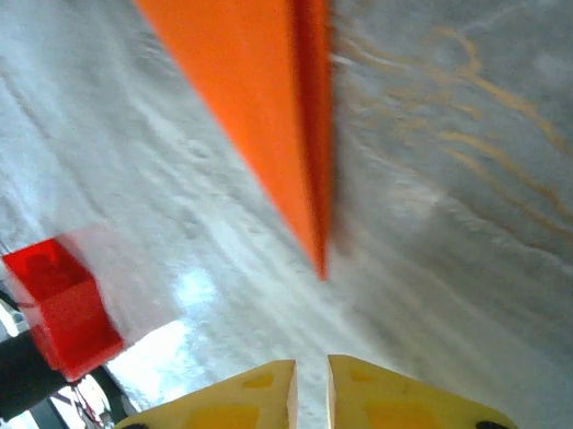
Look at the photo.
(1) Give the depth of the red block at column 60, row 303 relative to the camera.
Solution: about 24.2 cm
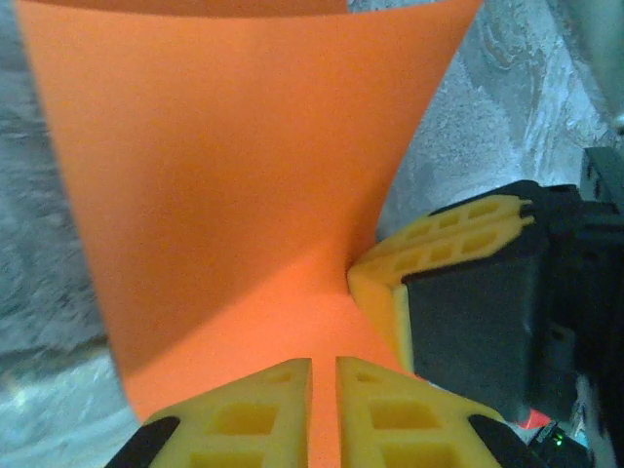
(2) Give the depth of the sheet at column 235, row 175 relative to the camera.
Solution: about 10.4 cm
